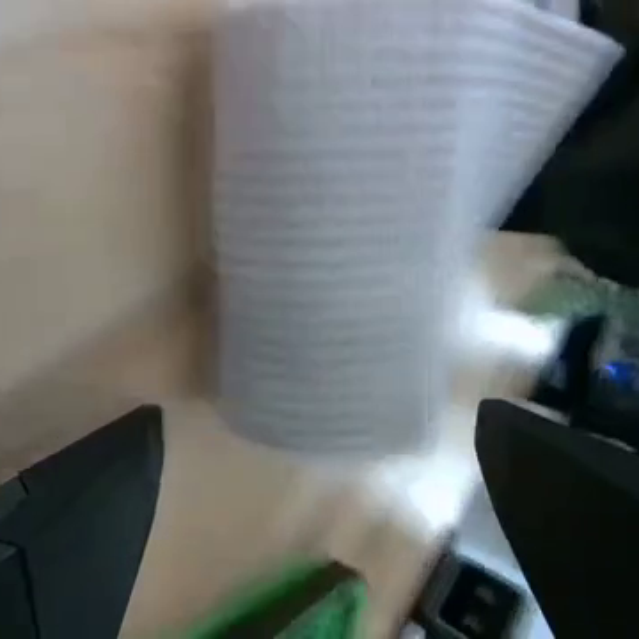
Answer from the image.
Question: What planar move lines the claw up with the roll near (329,233), no forward motion? I need it in centimetres. Reply in plain English.
Answer: Just 0.1 centimetres right and 3.7 centimetres up.

Question: What distance separates the roll near (329,233) from the camera? I need it in centimetres. Reply in plain English.
Answer: About 9.5 centimetres.

